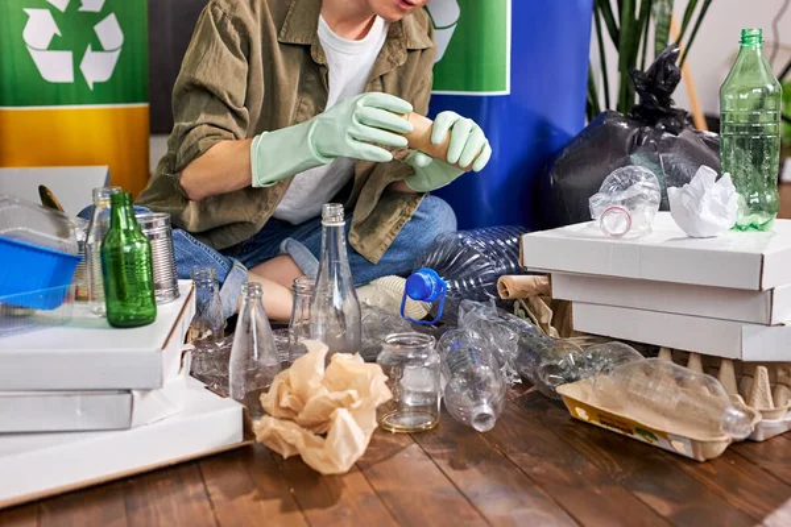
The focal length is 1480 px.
Set the gripper width for the crushed plastic bottle at (539, 349): how wide is it? -> around 7 cm
Compare the depth of the black garbage bag at (628, 146) and the green rubber glove at (332, 137); which is closer to the camera? -> the green rubber glove
Please work out how wide the crumpled plastic bottle at (673, 398) is. -> around 9 cm
If you measured straight from the black garbage bag at (628, 146) to the crushed plastic bottle at (539, 349) with a ruler, what would you get? -> around 64 cm
Straight-line distance, the green rubber glove at (332, 137) to the crumpled plastic bottle at (673, 398)? -> around 69 cm
